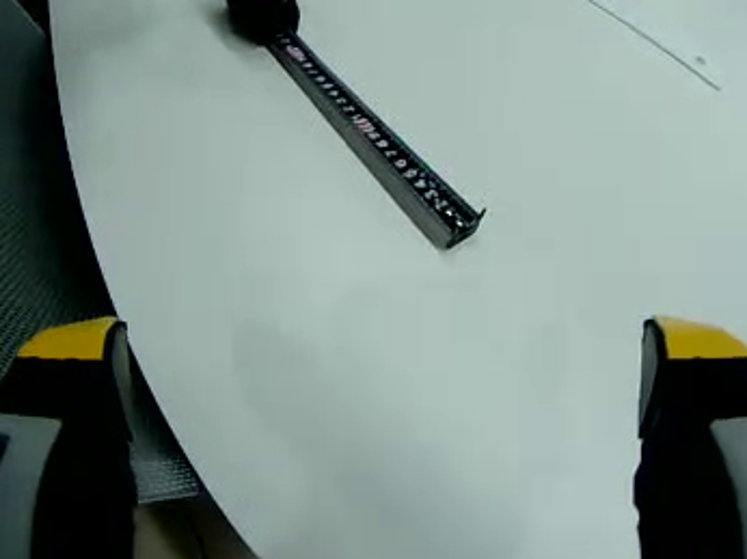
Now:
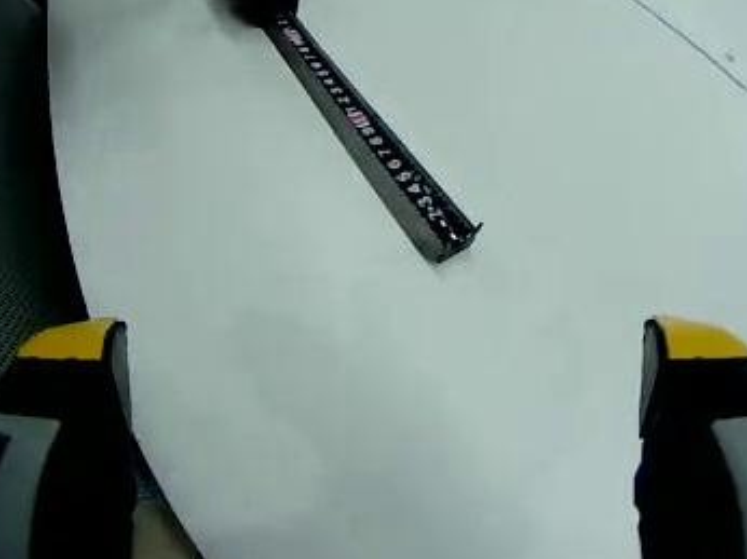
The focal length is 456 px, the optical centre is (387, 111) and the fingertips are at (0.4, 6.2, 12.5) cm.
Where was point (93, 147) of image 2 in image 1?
[107, 152]
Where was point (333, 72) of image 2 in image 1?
[336, 84]
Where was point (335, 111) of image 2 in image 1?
[341, 119]
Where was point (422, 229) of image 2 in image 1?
[430, 220]
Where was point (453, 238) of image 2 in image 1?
[459, 226]
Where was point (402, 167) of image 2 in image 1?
[408, 165]
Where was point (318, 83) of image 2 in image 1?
[323, 95]
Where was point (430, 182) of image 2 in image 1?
[435, 178]
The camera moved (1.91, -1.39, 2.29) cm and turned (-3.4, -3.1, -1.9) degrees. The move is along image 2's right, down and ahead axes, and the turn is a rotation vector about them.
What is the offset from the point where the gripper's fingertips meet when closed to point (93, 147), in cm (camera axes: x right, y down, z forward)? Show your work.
In image 1: (107, 152)
Lens distortion: too large to triangulate
Depth: about 25.9 cm
Right of the camera: about -19.6 cm
Down from the camera: about 2.4 cm
Offset = (right, down, depth) - fingertips = (-19.6, 2.4, 25.9) - (0.4, 6.2, 12.5) = (-20.0, -3.8, 13.4) cm
Between the fingers? no
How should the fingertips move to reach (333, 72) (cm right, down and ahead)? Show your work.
In image 1: (336, 84)
Lens distortion: small
Corrected for the turn = (336, 84) rotated by (3.4, 3.1, 1.9) degrees = (362, 56)
Parallax in x = 362 - 333 = 29 px
Pixels from centre = 362 - 387 = -25 px
Depth = (focal length * move right - pixels from centre * move ahead) / parallax = (456 * 1.91 - (-25) * 2.29) / 29 = (870.96 - (-57.25)) / 29 = 928.21 / 29 = 32.0 cm
Right of the camera = (x - centre x) * depth / focal length = (333 - 387) * 32.0 / 456 = -3.8 cm
Down from the camera = (y - centre y) * depth / focal length = (72 - 111) * 32.0 / 456 = -2.7 cm
Offset = (right, down, depth) - fingertips = (-3.8, -2.7, 32.0) - (0.4, 6.2, 12.5) = (-4.2, -8.9, 19.5) cm
Between the fingers? no
